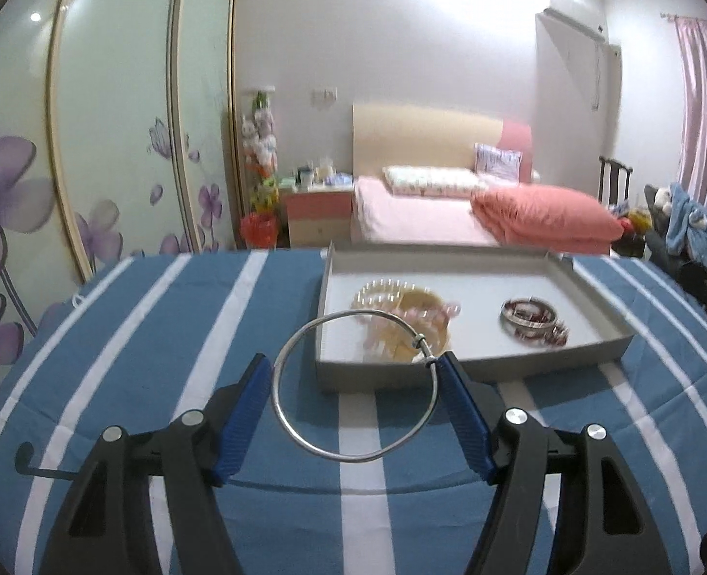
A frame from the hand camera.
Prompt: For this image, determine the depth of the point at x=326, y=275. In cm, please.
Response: 31.3 centimeters.

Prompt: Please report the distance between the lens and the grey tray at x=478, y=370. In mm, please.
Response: 209 millimeters.

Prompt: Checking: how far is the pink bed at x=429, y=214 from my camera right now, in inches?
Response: 58.7 inches.

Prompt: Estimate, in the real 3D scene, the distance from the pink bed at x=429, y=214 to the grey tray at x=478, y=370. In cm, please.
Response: 138.8 centimeters.

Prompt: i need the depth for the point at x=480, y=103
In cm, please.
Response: 185.8 centimeters.

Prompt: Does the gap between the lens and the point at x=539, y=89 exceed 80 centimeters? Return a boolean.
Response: True

